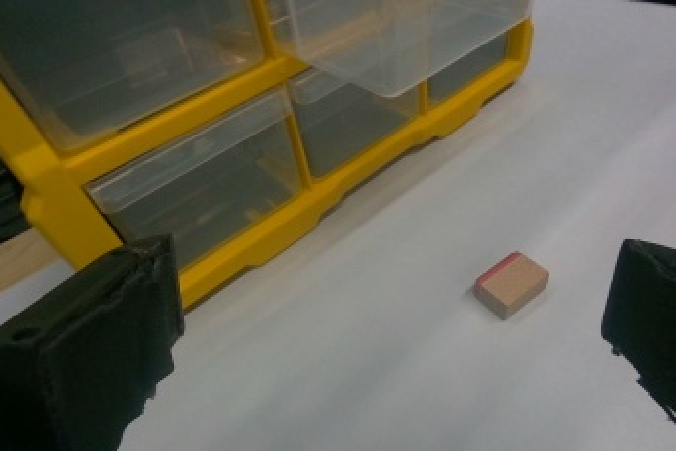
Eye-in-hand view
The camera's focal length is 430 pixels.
> Give the depth of the organizer at (x=165, y=127) relative to the camera. In cm, please.
21.2 centimeters
> The small wooden block — how wide is it in reality? In cm, please.
2.6 centimeters
> In this picture, how far from the camera is the small wooden block? In cm, please.
24.4 centimeters
> Longest side of the small wooden block — how long? In cm, please.
3.8 centimeters
